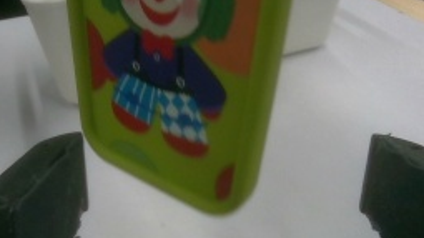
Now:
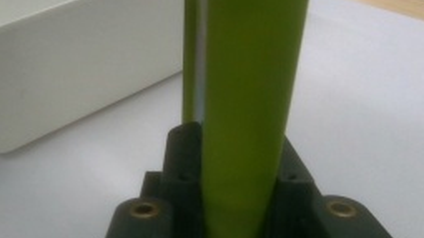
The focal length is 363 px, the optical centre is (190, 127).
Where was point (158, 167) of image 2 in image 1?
hidden
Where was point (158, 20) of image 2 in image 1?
hidden
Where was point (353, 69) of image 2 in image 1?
[417, 94]
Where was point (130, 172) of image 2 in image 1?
hidden
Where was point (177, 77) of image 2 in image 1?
hidden
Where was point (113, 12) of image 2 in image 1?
out of view
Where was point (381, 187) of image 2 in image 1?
hidden
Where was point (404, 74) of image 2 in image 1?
out of view
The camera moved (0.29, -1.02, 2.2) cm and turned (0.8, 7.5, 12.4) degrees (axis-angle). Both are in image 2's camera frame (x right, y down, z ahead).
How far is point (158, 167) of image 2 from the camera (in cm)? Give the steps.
In image 1: hidden, so can't triangulate
Depth by eye ≈ 24.6 cm
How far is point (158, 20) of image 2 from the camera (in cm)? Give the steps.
In image 1: hidden, so can't triangulate
Depth by eye ≈ 27.6 cm
